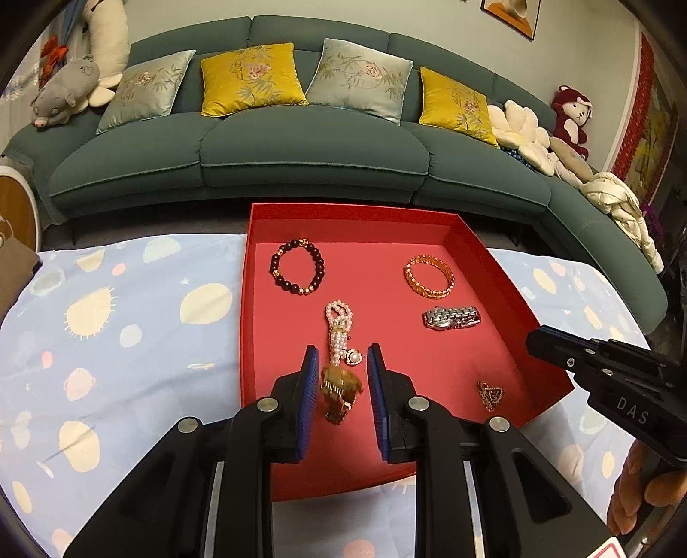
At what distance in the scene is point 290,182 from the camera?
71.0cm

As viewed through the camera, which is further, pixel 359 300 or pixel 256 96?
pixel 256 96

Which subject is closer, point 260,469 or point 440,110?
point 260,469

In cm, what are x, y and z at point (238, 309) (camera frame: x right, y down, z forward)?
(-8.9, 1.7, 20.9)

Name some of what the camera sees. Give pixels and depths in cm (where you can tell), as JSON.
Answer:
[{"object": "silver watch", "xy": [451, 317], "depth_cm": 22.8}, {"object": "thin chain", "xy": [490, 394]}, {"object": "green sofa", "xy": [309, 145], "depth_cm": 65.6}, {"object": "red tray", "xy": [247, 300]}, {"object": "gold bangle", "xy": [429, 276]}, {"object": "blurred gold watch band", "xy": [341, 388]}]

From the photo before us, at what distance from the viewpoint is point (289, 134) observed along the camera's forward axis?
65.1 cm

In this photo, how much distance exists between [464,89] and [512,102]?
0.441 metres

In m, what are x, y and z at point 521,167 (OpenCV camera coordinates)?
(0.763, -0.525, 0.882)

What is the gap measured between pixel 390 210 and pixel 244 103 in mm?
881

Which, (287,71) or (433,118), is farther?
(433,118)

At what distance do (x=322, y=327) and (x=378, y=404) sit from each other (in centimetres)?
13.6

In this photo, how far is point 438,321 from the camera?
22.8cm

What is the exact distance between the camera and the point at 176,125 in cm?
62.7

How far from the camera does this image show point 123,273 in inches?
8.08

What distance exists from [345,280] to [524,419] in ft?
0.705

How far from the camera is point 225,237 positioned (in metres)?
0.269

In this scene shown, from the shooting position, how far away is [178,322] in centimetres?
19.0

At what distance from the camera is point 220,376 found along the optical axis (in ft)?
0.549
